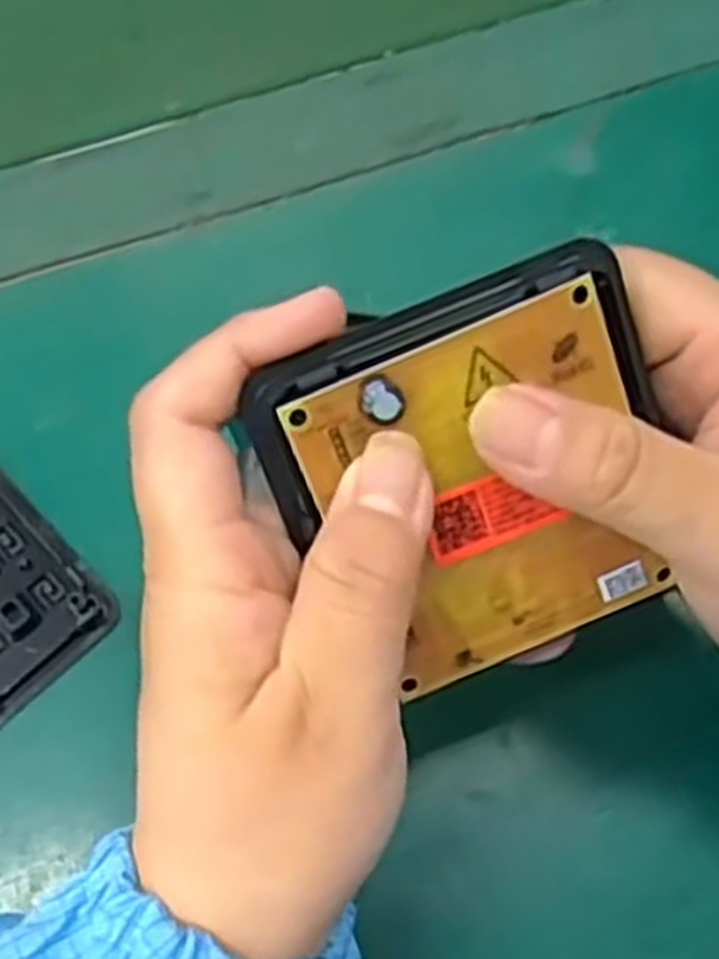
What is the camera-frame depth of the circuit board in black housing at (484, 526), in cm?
22.7
